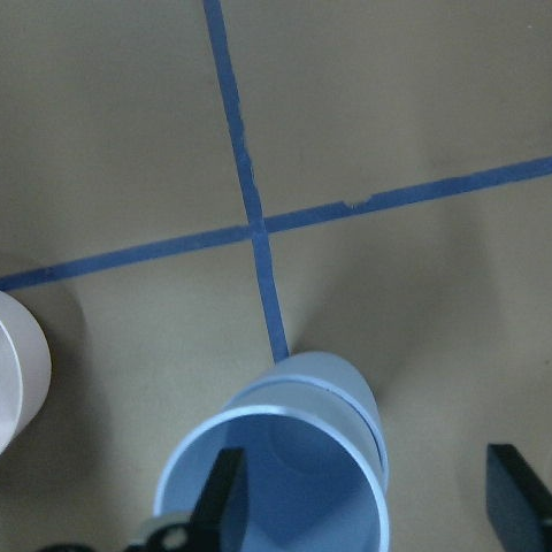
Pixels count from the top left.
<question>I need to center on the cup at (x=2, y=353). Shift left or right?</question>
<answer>Left</answer>
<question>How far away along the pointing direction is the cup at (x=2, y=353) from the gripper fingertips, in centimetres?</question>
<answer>18.2 cm</answer>
